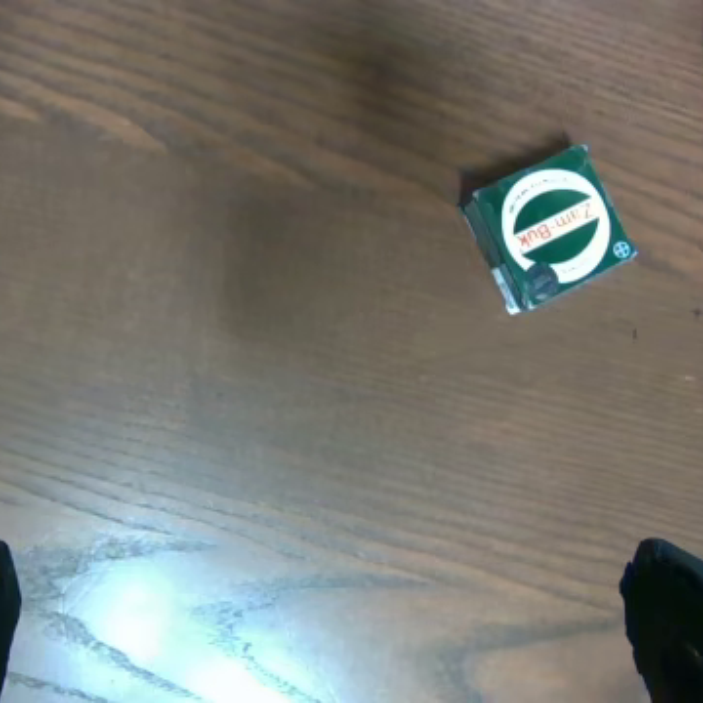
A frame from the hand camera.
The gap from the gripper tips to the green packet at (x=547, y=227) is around 0.26 meters.
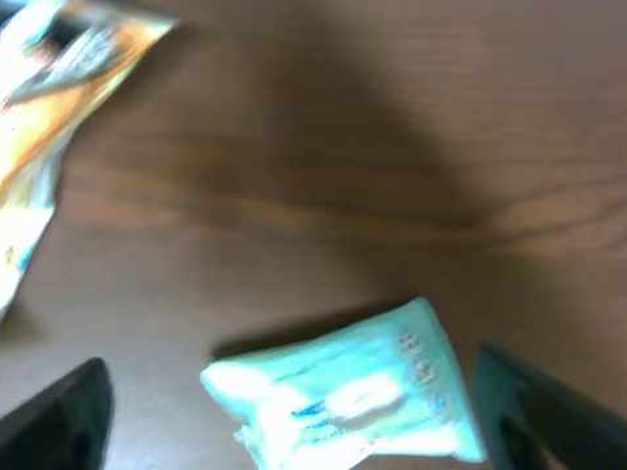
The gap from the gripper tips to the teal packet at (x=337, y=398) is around 0.13 meters.
